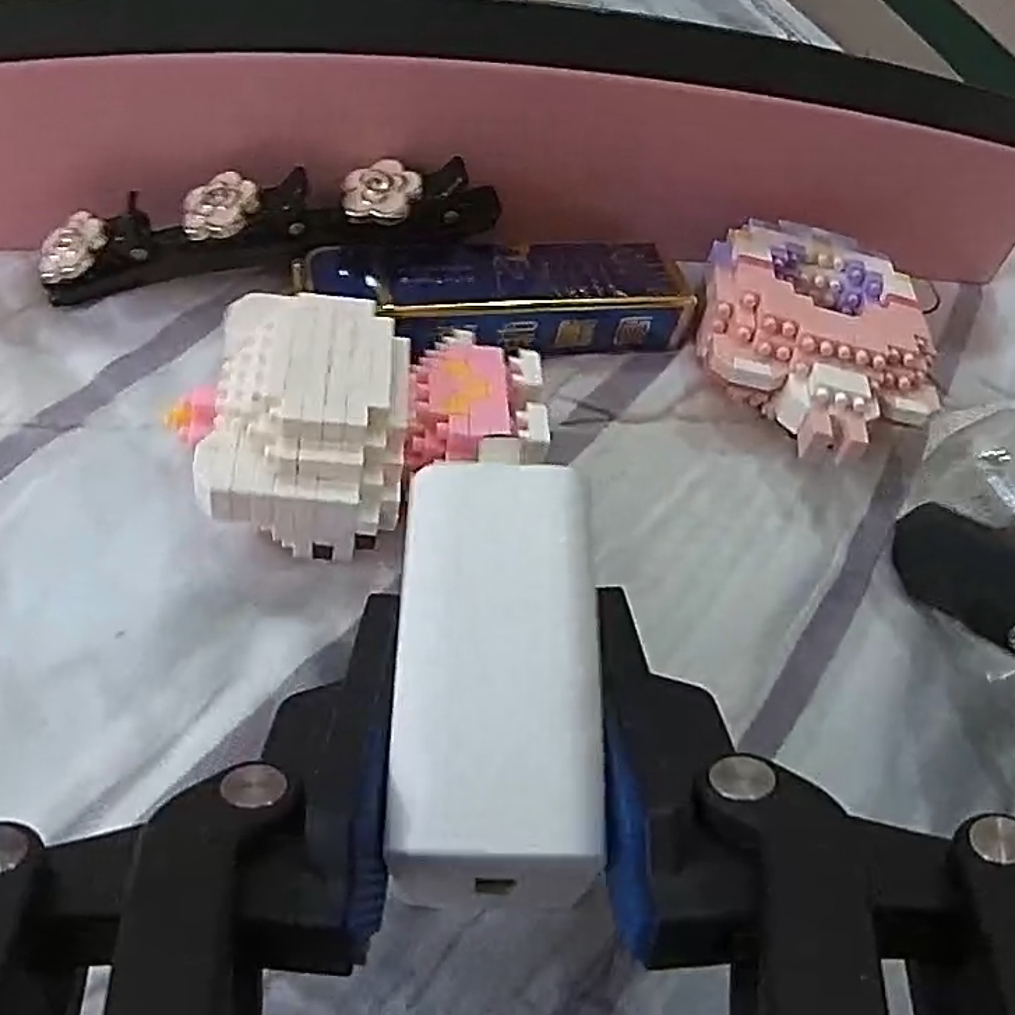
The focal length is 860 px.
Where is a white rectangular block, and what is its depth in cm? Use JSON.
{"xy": [492, 596], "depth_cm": 9.7}
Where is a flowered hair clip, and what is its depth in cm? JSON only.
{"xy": [268, 219], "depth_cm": 15.7}
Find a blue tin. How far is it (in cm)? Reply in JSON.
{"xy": [547, 296], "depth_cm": 16.4}
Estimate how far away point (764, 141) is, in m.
0.173
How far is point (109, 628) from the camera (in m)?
0.116
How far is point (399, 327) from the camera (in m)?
0.153
